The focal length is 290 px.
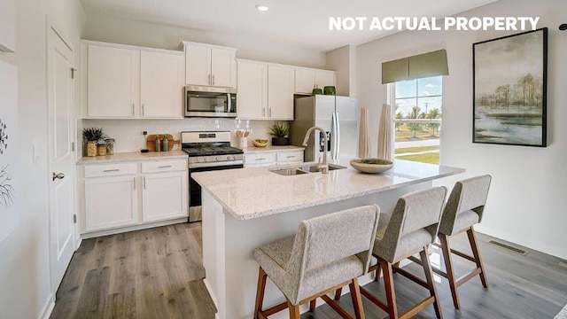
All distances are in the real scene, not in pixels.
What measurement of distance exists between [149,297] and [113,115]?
2366 mm

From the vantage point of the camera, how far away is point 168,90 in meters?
3.91

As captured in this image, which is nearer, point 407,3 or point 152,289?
point 152,289

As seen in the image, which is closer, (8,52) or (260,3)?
(8,52)

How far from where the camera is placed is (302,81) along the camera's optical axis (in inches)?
196

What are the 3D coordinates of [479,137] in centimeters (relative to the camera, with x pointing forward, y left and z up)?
(344, -229, 25)

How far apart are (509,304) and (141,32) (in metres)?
4.92

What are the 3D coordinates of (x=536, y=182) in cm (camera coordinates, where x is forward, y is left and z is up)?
(305, -262, -24)

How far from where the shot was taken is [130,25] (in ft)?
13.0

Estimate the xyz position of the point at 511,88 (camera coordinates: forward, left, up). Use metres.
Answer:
(3.12, -2.42, 0.76)

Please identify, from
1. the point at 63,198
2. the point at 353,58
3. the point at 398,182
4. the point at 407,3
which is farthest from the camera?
the point at 353,58

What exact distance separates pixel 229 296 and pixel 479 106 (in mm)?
3389

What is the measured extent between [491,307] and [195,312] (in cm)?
210

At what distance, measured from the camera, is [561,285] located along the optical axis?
7.86 feet

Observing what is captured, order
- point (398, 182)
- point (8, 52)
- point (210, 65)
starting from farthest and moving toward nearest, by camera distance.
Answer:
point (210, 65), point (398, 182), point (8, 52)

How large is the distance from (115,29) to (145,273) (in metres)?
3.16

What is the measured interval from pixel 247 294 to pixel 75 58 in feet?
9.90

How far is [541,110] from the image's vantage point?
2.92 meters

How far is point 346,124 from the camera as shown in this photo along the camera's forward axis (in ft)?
16.0

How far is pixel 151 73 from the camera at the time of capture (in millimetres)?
3777

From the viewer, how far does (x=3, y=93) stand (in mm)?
1306

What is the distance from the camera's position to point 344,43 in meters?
4.99

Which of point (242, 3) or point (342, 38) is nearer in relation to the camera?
point (242, 3)
